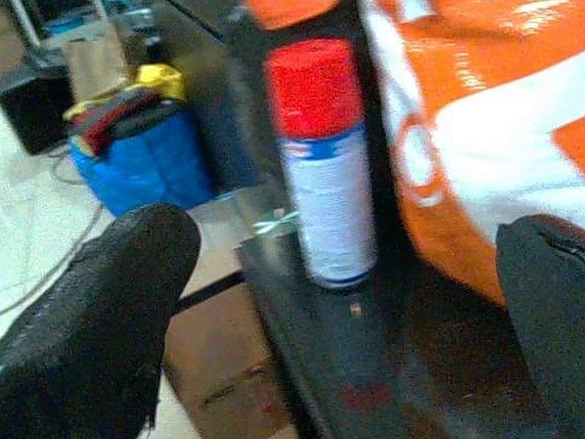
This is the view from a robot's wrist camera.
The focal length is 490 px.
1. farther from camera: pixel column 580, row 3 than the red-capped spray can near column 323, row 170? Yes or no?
No
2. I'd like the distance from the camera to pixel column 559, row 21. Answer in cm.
Around 22.3 centimetres.
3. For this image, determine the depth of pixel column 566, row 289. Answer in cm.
Depth: 7.5 centimetres.
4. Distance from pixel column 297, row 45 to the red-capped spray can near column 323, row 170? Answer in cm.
9.2 centimetres
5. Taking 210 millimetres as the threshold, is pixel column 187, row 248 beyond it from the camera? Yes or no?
No
